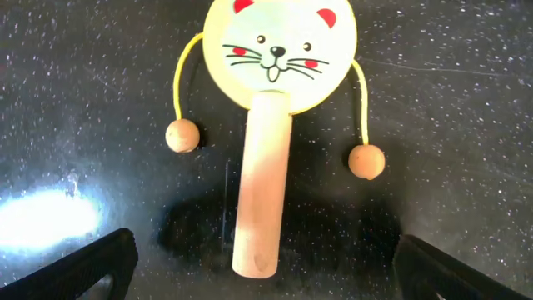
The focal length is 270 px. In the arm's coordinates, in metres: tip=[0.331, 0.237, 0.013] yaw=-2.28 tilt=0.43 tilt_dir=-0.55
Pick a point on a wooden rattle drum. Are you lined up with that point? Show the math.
Wooden rattle drum: pixel (266, 167)
Going straight down, the gripper lands at: (265, 236)
Offset right in the image: about 0.000 m
Offset up in the image: about 0.026 m
Image right, in the arm's axes = (cos(yaw), sin(yaw)) = (cos(-2.28), sin(-2.28)) = (-0.651, -0.759)
Image up, in the arm's axes = (-sin(yaw), cos(yaw)) = (0.759, -0.651)
Move = offset right * image right + offset up * image up = 0.000 * (-0.651, -0.759) + 0.026 * (0.759, -0.651) = (0.020, -0.017) m
New position = tip + move = (0.331, 0.237) + (0.020, -0.017) = (0.351, 0.220) m
Length of the move = sqrt(0.020^2 + (-0.017)^2) = 0.026 m
Lined up (within 0.02 m)? 0.026 >= 0.02, so no
